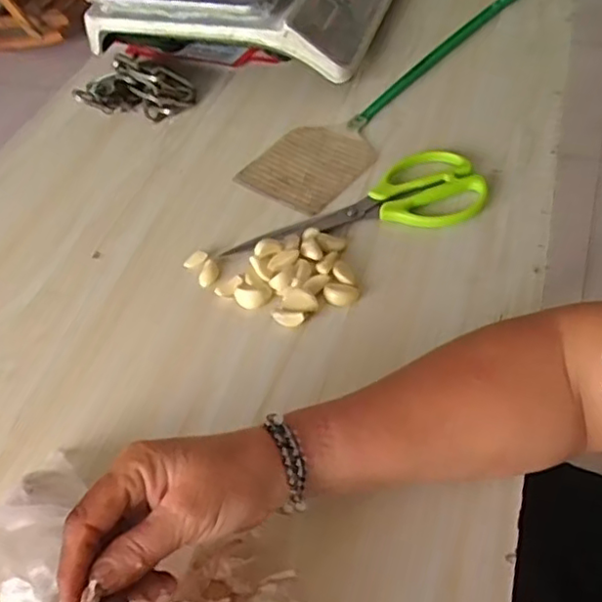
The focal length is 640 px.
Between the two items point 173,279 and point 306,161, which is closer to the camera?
point 173,279

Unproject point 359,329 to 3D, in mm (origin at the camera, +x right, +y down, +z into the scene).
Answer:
(47, 23, 518)

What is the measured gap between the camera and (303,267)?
542 mm

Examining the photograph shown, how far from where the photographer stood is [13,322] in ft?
1.844

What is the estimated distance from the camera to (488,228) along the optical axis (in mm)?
558

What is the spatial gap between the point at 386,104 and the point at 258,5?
171 millimetres

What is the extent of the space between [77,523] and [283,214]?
35.7 cm

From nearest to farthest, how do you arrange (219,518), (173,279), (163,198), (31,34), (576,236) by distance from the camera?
(219,518) < (173,279) < (163,198) < (576,236) < (31,34)

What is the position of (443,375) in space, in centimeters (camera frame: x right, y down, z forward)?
(8.7, 4.6, 38.8)

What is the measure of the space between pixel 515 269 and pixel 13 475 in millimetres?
417

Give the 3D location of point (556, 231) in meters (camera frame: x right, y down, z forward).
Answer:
(0.803, -0.220, 1.962)

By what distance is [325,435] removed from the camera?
1.213 ft

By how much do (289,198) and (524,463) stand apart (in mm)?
342

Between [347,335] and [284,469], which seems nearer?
[284,469]

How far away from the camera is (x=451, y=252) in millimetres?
542

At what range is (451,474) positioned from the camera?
1.283 feet

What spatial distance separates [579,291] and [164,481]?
165.8 cm

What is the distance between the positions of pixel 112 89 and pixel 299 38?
22.4 centimetres

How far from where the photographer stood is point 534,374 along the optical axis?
14.97 inches

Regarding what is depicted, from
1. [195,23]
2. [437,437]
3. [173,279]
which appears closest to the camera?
[437,437]

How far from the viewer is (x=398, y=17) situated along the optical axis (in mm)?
942

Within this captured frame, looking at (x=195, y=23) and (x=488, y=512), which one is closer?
(x=488, y=512)

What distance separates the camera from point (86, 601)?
313 mm
